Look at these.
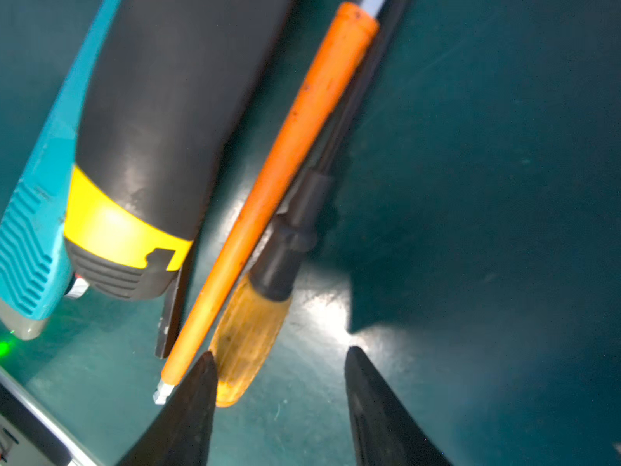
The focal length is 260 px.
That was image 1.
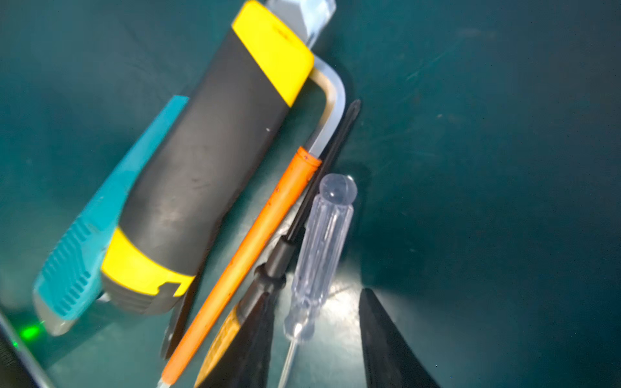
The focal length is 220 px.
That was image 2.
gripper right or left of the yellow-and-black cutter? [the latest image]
right

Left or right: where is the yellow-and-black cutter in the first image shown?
left

